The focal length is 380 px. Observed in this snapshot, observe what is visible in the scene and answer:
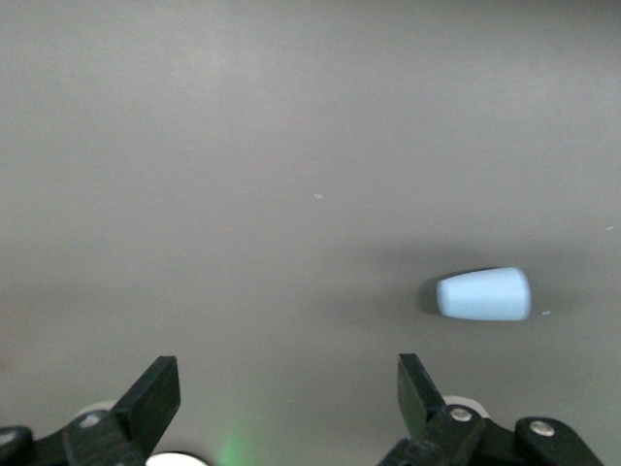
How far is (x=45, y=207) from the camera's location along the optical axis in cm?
54.7

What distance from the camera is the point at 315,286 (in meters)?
0.58

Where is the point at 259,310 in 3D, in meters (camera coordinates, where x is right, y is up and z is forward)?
(-0.085, -0.114, 0.590)

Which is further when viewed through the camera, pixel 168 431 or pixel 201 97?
pixel 168 431

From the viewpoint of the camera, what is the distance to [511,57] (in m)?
0.50

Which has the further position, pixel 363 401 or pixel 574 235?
pixel 363 401

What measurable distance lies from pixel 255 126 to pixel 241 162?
54mm

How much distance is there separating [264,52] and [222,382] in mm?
508

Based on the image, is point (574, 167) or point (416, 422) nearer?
point (416, 422)

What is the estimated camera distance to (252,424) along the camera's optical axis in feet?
2.11

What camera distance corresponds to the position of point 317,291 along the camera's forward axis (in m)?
0.58

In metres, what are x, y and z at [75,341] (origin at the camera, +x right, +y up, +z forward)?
(-0.385, -0.168, 0.602)

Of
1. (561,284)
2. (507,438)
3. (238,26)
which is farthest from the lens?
(561,284)

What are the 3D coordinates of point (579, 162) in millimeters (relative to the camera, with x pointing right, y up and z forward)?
(385, 108, 539)

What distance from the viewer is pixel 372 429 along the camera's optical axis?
2.126ft

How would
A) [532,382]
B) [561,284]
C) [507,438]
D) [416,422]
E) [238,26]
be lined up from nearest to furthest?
1. [507,438]
2. [416,422]
3. [238,26]
4. [561,284]
5. [532,382]

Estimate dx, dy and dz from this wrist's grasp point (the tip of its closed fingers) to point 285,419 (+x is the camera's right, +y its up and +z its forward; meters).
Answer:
(-0.037, -0.251, 0.477)

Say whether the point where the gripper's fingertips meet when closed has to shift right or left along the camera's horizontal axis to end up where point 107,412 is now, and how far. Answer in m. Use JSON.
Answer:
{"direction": "left", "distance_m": 0.052}

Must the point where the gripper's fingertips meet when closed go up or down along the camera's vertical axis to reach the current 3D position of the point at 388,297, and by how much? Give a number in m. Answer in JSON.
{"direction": "down", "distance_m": 0.032}

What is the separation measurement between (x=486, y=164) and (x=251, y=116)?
1.119 ft

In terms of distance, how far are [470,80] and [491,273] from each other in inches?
10.78

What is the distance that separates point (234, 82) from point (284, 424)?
1.815ft

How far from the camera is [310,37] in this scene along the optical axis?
49.5cm

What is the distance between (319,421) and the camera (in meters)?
0.64

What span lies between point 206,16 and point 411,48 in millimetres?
274

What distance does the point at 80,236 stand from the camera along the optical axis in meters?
0.56

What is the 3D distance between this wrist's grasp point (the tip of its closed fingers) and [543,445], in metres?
0.10
